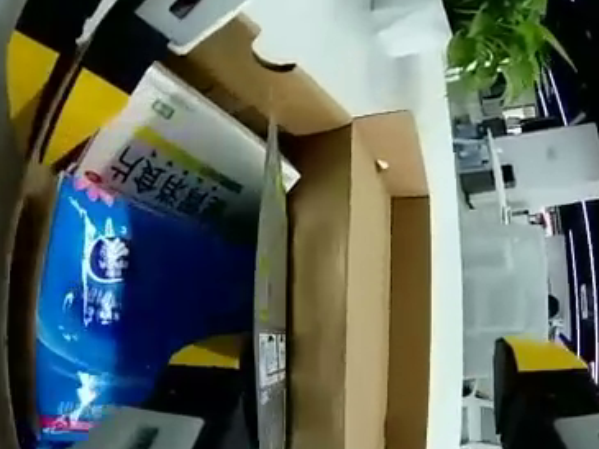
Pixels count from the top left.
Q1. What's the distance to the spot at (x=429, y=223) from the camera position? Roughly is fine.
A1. Looks like 33 centimetres.

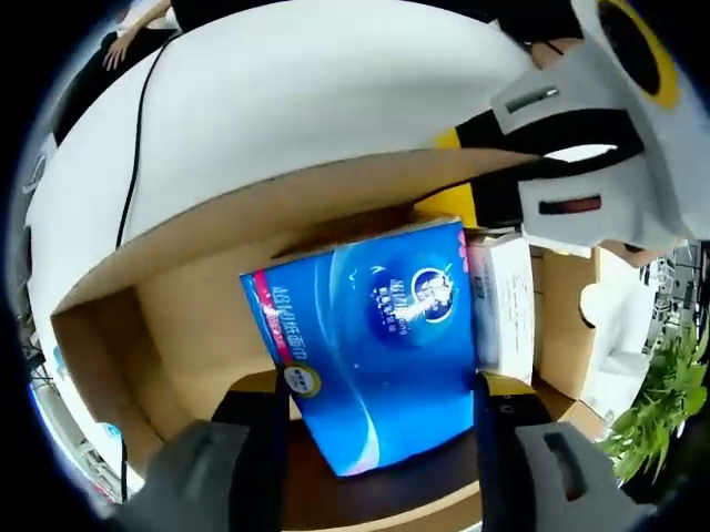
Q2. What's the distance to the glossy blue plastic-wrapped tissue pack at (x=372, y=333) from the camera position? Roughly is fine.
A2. Looks like 9 centimetres.

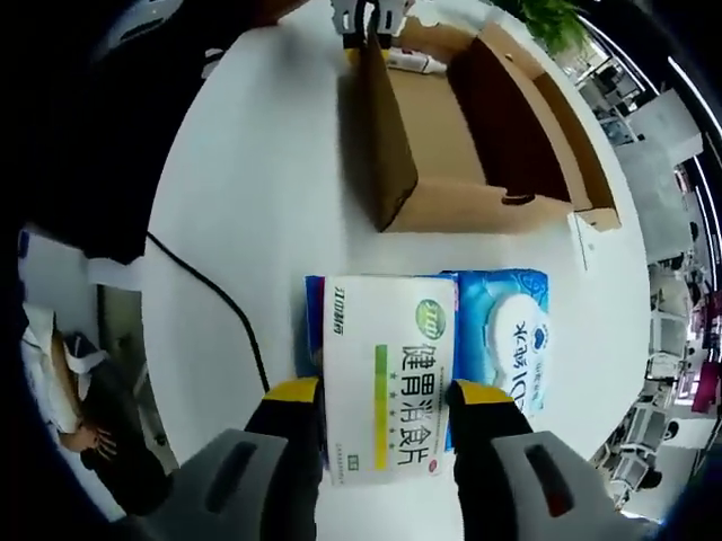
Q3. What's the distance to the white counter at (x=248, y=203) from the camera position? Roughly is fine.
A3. Looks like 18 centimetres.

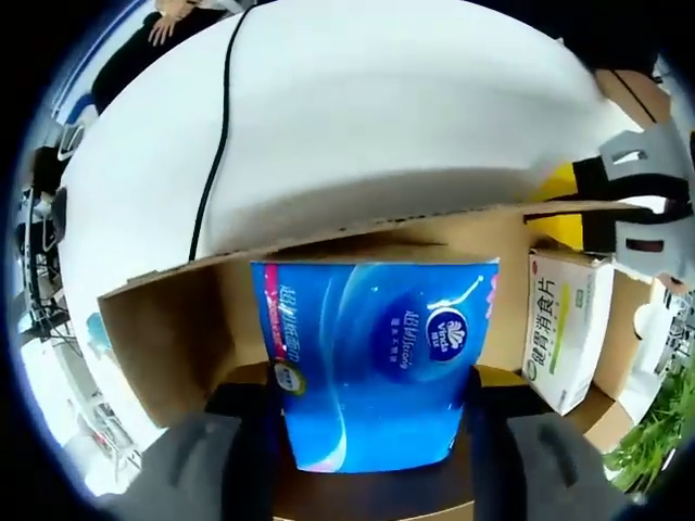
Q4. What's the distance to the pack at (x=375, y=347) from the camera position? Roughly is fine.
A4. Looks like 8 centimetres.

